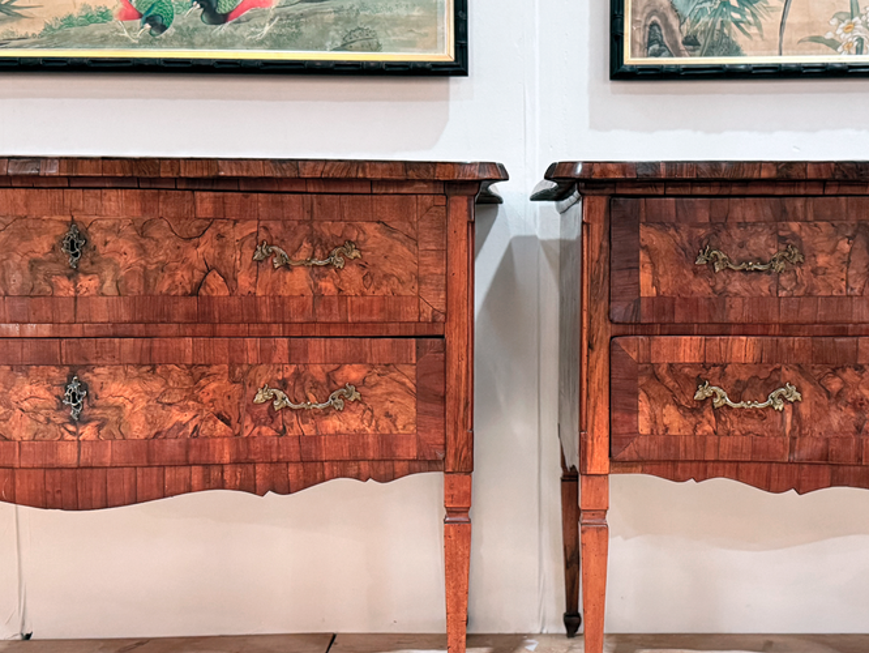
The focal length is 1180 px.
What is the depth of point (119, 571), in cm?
213.4
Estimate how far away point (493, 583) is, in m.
2.160
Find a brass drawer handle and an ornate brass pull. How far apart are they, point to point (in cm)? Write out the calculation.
Brass drawer handle: pixel (307, 406), depth ≈ 168.3 cm
Ornate brass pull: pixel (289, 261), depth ≈ 166.3 cm
Difference in the image plane ≈ 20.6 cm
Depth difference = 168.3 - 166.3 = 2.0 cm
Total distance = √(difference in the image plane² + depth difference²) = √(20.6² + 2.0²) = 20.7 cm
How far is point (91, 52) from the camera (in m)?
2.004
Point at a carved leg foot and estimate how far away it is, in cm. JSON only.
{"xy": [458, 587], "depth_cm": 174.9}
